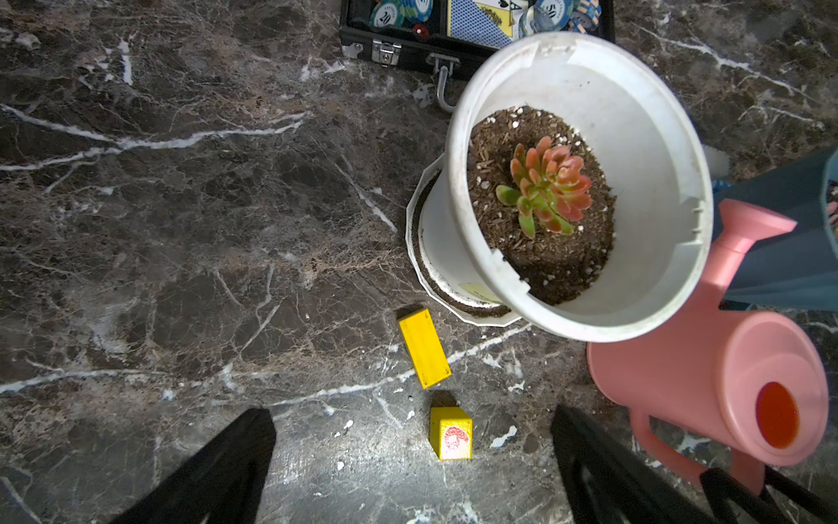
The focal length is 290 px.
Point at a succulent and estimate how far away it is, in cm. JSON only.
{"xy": [554, 197], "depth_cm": 18.9}
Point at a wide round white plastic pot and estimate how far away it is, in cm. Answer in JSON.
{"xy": [565, 73], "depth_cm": 18.8}
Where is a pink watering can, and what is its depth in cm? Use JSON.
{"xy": [726, 374], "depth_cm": 19.0}
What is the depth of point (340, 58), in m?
0.29
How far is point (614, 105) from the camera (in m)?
0.20
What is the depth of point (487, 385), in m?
0.28
